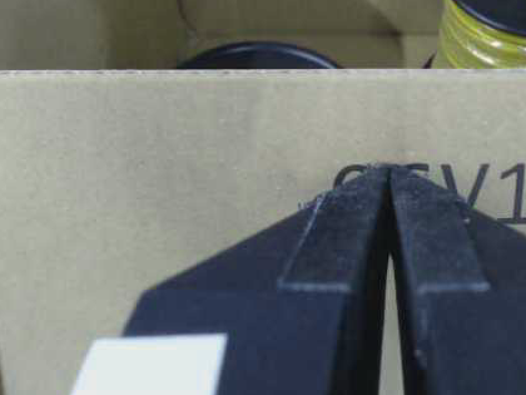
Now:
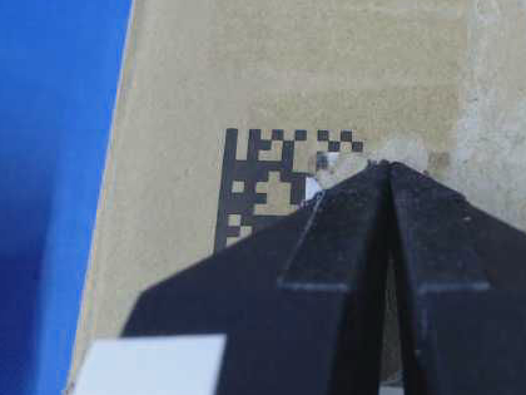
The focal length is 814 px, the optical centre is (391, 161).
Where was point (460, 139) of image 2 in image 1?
hidden
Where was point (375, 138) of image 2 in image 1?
hidden
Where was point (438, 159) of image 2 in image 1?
hidden
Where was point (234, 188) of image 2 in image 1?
hidden
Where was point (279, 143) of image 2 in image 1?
hidden
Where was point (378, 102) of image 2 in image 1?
hidden
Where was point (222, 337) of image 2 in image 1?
on the gripper
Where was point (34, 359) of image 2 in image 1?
out of view
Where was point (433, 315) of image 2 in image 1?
on the gripper
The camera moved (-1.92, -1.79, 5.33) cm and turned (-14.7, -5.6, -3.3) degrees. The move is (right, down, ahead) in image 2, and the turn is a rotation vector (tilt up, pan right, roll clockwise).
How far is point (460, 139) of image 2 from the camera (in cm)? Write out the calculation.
Same point in image 1: hidden, so can't triangulate
Estimated depth ≈ 19.1 cm
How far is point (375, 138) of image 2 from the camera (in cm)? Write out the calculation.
Same point in image 1: hidden, so can't triangulate
Estimated depth ≈ 19.1 cm
